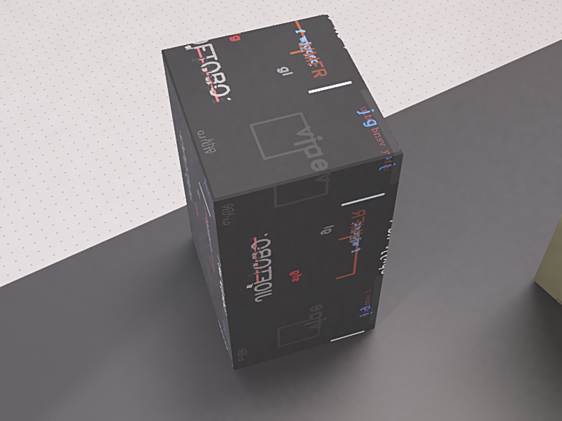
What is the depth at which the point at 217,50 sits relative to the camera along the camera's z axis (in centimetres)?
31.3

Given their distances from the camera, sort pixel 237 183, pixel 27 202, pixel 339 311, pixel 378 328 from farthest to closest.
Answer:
pixel 27 202, pixel 378 328, pixel 339 311, pixel 237 183

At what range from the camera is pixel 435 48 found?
6.024 feet

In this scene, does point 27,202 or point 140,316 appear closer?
point 140,316

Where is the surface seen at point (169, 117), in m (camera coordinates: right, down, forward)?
(-0.230, -0.193, 1.718)

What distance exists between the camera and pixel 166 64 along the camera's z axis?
12.20 inches

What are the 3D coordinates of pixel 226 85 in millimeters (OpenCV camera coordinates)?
(-20, -46, 302)

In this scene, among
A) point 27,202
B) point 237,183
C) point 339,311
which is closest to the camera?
point 237,183

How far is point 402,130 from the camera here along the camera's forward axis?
0.455 meters

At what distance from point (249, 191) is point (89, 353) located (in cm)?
14.6

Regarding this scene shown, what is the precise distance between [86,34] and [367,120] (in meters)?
1.693

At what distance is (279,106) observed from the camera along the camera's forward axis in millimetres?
296

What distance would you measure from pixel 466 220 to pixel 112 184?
126.7 centimetres

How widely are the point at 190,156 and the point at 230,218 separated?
0.135 ft

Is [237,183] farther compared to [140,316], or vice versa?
[140,316]

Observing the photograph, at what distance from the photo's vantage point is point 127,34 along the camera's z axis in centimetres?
187.3

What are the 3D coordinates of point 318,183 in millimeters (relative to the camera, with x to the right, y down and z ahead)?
(13, -9, 281)

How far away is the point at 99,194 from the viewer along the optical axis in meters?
1.597

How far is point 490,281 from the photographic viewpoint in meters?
0.396

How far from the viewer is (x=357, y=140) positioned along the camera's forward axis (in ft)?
0.937

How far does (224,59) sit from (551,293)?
19.3 cm

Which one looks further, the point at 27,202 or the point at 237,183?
the point at 27,202

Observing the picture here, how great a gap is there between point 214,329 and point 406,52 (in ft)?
5.034
